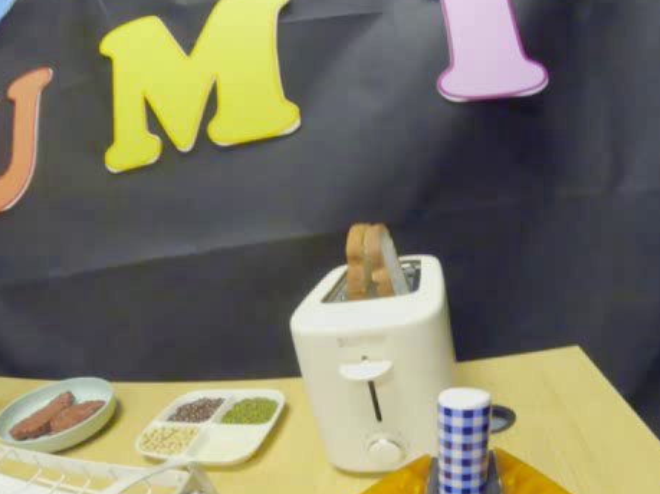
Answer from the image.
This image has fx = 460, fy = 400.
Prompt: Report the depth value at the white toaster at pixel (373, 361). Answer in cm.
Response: It's 30.9 centimetres away.

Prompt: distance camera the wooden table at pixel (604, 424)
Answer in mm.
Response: Looks like 340 millimetres.

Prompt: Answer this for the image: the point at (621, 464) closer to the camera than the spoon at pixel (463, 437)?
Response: no

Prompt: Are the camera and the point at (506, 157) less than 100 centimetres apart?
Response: yes

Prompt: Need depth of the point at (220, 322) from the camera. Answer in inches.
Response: 26.1 inches from the camera.

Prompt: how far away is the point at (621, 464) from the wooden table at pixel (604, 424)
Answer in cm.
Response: 7.3 centimetres or so.

